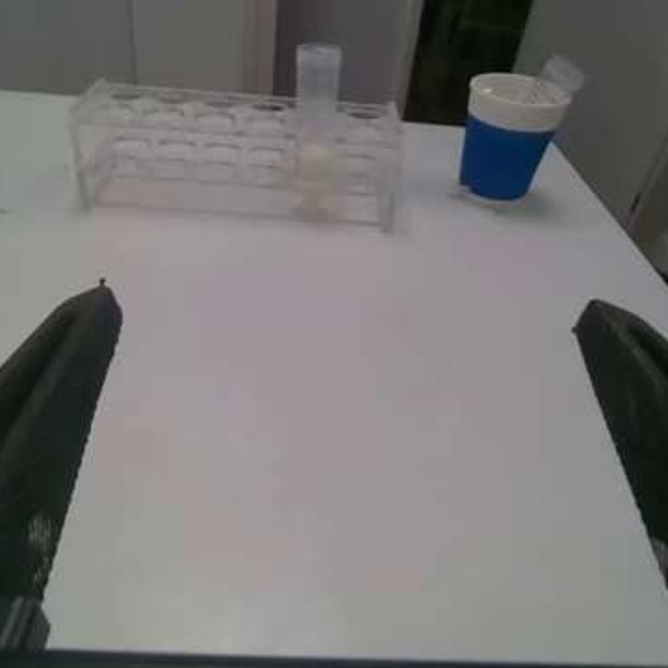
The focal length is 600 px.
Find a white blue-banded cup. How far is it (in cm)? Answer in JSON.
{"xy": [511, 121], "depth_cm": 45.4}
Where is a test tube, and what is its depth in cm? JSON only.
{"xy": [316, 56], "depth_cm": 40.5}
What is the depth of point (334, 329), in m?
0.36
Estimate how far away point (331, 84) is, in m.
0.41
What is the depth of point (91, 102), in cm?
44.2
